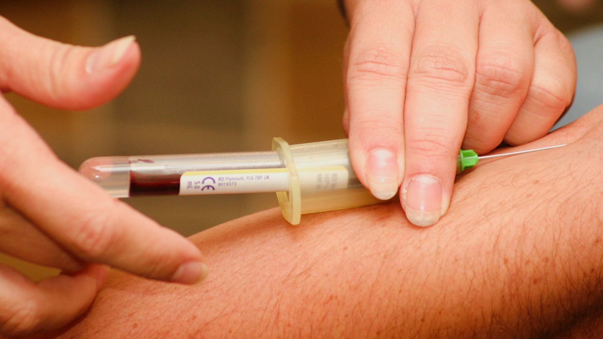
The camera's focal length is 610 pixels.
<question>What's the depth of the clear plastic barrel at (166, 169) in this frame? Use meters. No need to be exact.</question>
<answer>0.18 m</answer>
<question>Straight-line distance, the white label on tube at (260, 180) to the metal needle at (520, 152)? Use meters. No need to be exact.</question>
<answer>0.09 m</answer>
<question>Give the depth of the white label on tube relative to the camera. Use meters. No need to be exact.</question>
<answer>0.18 m</answer>
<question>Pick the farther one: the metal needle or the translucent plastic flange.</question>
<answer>the metal needle</answer>
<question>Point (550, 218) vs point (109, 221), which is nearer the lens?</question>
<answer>point (109, 221)</answer>
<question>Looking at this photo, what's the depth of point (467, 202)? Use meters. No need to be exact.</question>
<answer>0.19 m</answer>
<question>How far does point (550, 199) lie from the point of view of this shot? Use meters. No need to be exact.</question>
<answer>0.18 m</answer>
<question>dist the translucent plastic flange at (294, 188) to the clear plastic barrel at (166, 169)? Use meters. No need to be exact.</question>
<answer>0.04 m</answer>
